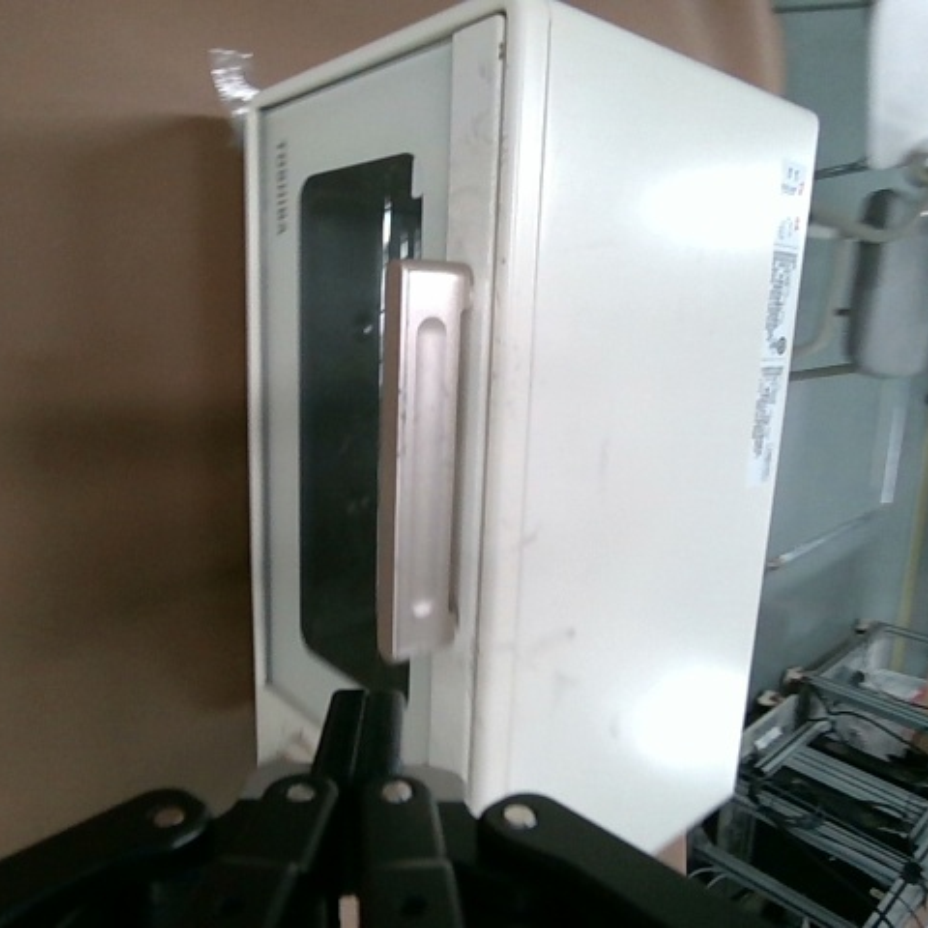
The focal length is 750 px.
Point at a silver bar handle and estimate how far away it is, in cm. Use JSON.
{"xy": [424, 453], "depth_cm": 24.4}
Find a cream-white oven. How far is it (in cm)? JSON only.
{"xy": [611, 426], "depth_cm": 28.0}
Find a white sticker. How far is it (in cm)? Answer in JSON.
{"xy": [776, 318], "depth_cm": 35.0}
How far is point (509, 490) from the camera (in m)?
0.251
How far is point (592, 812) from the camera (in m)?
0.320
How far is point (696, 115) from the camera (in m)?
0.282
